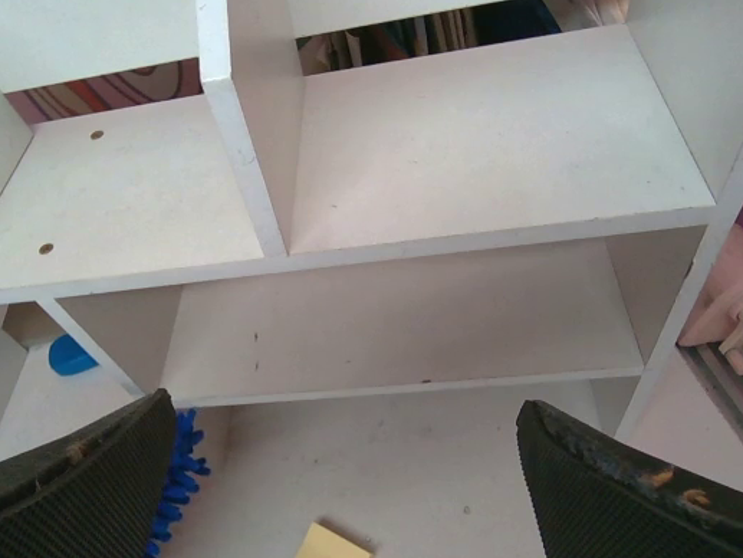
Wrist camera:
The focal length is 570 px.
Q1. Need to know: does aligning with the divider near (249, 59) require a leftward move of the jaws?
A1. yes

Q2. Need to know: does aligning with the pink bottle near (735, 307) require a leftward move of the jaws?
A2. no

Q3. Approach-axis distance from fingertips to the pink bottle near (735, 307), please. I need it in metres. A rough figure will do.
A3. 0.21 m

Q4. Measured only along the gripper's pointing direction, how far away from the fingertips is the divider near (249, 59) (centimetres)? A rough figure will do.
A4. 14 cm

